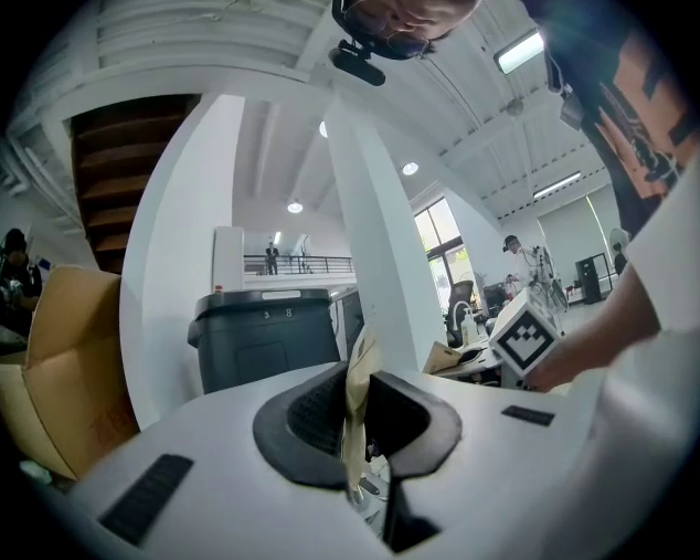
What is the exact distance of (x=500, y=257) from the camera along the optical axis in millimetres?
3802

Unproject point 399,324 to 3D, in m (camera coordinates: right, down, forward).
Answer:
(0.166, 0.150, 0.542)

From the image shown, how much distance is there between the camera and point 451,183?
6.994 ft

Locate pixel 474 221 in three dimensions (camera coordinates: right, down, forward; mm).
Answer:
(3766, -1778, 4207)

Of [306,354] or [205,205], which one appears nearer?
[306,354]

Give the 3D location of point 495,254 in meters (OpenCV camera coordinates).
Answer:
(4.226, -0.737, 3.912)

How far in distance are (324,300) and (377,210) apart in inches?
16.42

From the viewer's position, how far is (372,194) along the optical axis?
600 mm

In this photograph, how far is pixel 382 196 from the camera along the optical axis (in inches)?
23.77

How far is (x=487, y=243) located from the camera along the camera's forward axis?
13.228 feet

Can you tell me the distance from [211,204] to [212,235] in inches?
11.44

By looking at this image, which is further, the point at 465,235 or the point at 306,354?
the point at 465,235

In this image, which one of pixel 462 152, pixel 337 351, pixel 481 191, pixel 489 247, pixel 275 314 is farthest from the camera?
pixel 489 247

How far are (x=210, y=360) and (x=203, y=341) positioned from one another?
0.06 metres

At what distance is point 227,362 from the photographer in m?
0.42

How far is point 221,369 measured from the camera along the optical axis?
40.1cm

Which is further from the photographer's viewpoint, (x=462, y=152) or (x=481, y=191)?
(x=481, y=191)

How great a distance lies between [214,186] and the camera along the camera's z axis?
112.9 centimetres

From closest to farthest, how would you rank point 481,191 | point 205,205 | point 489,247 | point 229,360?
point 229,360 < point 205,205 < point 481,191 < point 489,247

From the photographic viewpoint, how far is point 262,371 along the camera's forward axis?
1.520 feet

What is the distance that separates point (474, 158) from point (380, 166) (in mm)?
2413

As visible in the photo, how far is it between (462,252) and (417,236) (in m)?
5.30

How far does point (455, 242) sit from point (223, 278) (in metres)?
5.75
